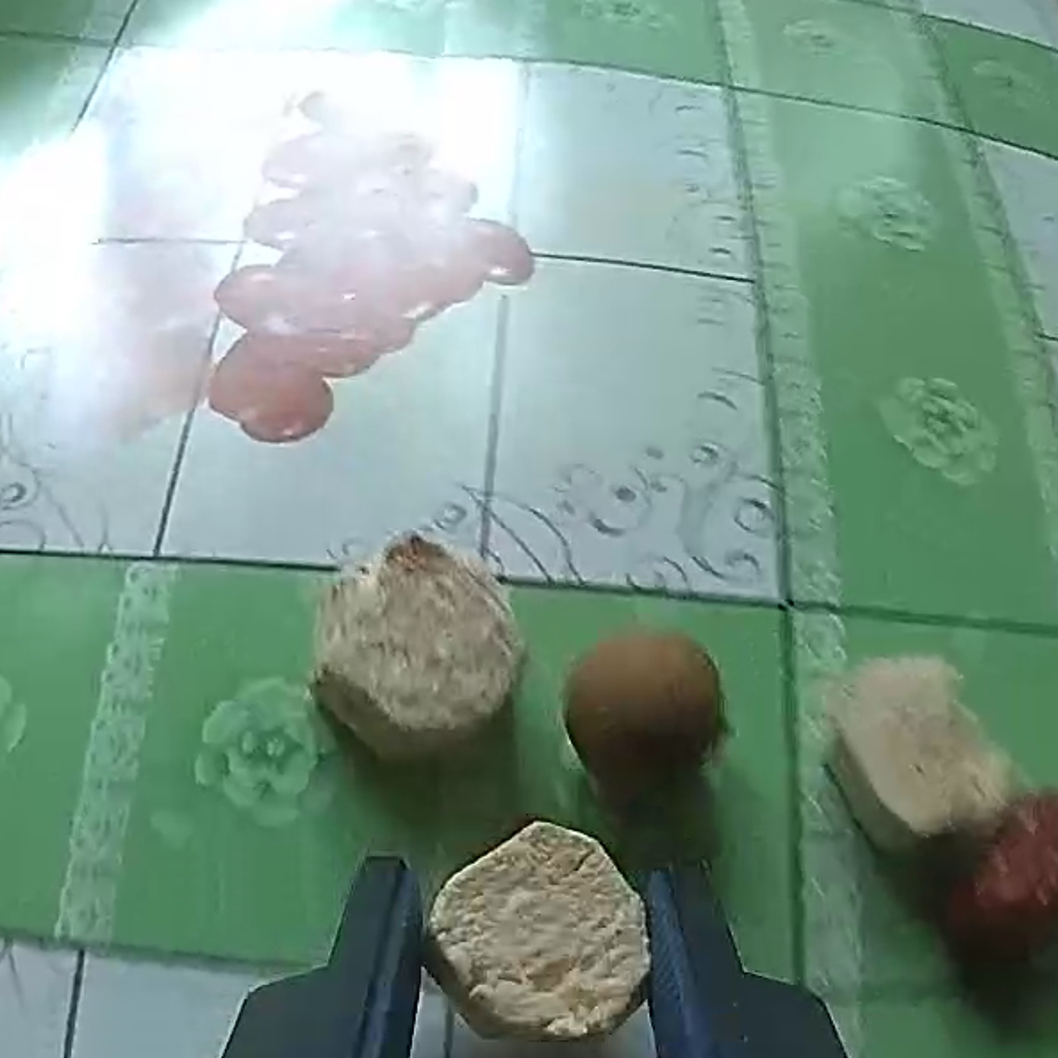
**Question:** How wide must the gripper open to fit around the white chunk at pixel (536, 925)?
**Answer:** 0.9 in

